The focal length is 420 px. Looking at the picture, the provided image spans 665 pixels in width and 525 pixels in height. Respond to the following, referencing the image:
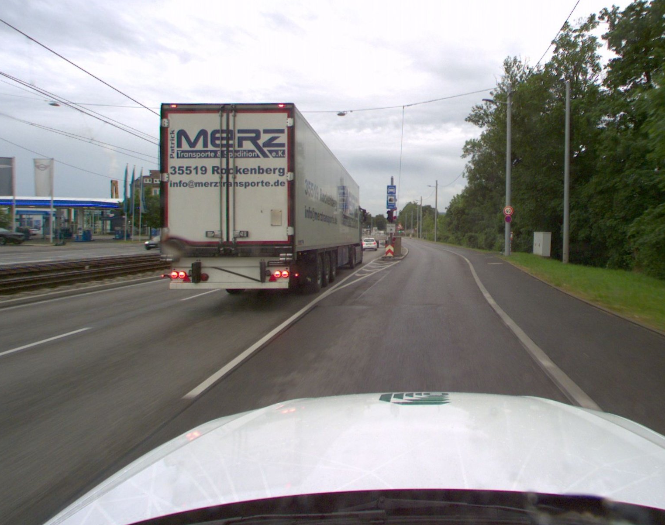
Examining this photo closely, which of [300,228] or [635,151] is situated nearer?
[300,228]

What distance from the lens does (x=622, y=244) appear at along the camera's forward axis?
2194cm

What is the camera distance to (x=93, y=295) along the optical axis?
1306 centimetres

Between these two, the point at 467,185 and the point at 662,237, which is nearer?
the point at 662,237

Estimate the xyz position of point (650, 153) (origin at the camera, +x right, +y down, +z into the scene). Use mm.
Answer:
(8806, -2940, 10160)

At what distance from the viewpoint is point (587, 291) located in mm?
9315

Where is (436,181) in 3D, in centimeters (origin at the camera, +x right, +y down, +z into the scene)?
(1902, -1426, 7297)

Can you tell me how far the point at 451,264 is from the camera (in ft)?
67.4

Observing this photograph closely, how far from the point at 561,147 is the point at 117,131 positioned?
26.9 metres

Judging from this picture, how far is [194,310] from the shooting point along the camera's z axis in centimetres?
968

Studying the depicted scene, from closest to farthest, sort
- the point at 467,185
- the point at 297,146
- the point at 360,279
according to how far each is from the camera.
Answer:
the point at 297,146 < the point at 360,279 < the point at 467,185

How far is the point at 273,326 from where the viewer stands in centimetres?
759

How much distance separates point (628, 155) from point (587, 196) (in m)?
4.02

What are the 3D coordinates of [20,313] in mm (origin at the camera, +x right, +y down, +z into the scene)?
(-6222, 970, 10138)

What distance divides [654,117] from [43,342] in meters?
12.4

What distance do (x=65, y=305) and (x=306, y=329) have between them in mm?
6650

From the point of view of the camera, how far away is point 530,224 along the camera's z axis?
97.8 ft

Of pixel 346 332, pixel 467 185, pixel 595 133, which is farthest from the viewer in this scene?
pixel 467 185

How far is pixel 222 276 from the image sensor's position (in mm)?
8203

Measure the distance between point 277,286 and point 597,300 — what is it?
646 cm

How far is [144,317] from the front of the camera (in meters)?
8.96

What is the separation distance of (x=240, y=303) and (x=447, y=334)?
208 inches

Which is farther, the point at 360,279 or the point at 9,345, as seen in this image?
the point at 360,279
